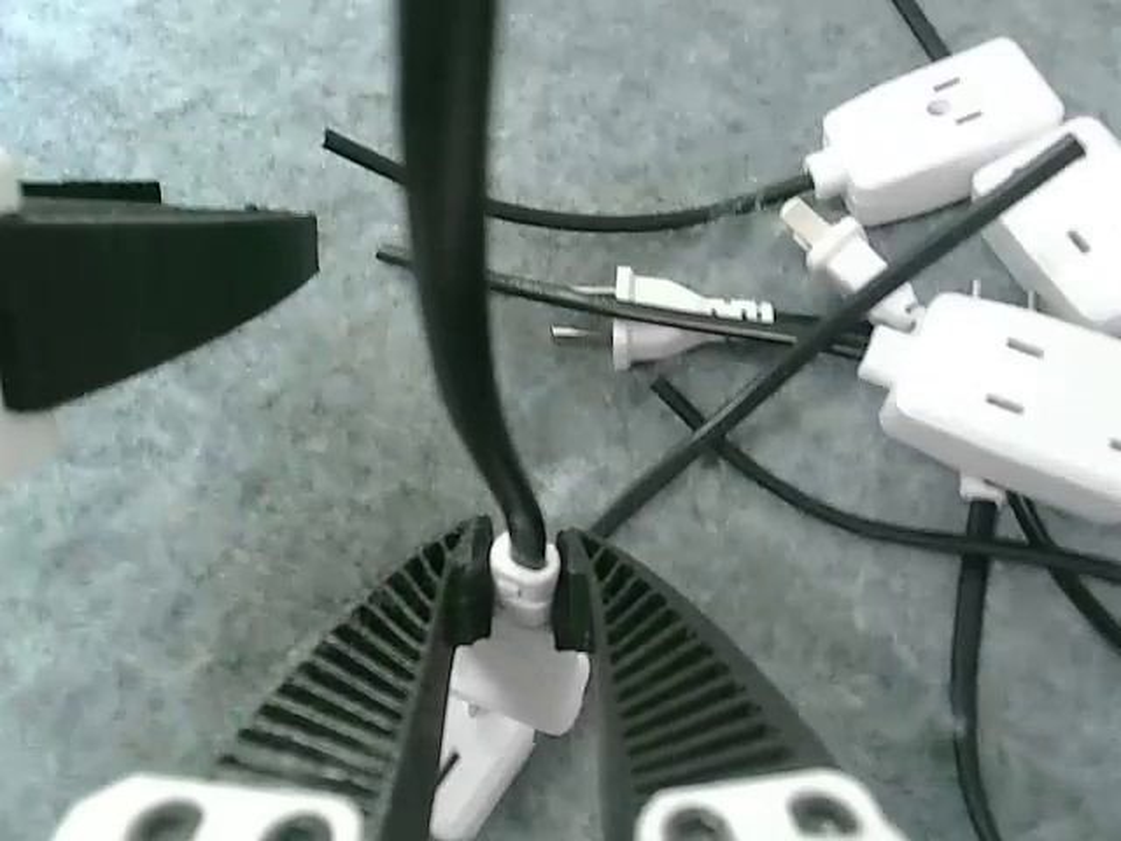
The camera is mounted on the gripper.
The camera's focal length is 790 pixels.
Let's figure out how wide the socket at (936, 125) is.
Approx. 0.034 m.
